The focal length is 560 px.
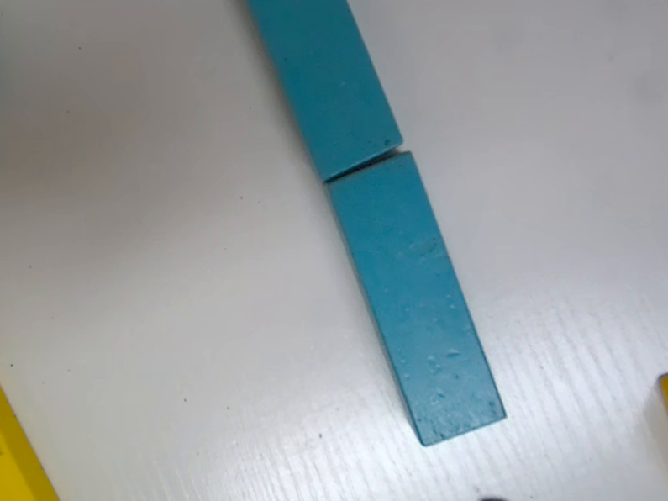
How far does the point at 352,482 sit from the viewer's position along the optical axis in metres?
0.221

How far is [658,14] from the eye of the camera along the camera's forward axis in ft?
0.702

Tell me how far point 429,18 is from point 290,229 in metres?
0.083

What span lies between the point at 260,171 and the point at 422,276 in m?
0.064

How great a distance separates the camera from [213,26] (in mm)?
194

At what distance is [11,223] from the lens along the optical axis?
0.630 feet

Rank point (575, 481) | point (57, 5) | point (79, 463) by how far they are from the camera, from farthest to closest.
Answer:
point (575, 481) > point (79, 463) > point (57, 5)

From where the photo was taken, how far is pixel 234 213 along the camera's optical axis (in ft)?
0.667

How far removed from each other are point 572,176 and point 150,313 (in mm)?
154

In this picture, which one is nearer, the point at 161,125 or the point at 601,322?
the point at 161,125

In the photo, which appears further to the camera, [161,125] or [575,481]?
[575,481]

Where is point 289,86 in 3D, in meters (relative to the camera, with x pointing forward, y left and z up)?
(0.187, 0.016, 0.052)

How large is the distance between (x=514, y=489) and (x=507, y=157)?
11.1 centimetres

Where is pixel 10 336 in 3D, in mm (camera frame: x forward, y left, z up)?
(197, 125, -32)

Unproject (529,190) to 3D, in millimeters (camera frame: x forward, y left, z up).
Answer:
(216, -63, 20)

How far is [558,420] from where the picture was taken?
0.747 ft

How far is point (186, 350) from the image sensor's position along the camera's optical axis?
207mm

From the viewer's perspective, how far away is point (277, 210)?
0.674 ft

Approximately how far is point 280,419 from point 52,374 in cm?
8.8

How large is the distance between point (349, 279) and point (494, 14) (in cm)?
9.8

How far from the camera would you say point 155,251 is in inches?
7.92

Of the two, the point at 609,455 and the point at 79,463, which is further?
the point at 609,455

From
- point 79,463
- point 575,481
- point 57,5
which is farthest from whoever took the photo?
point 575,481
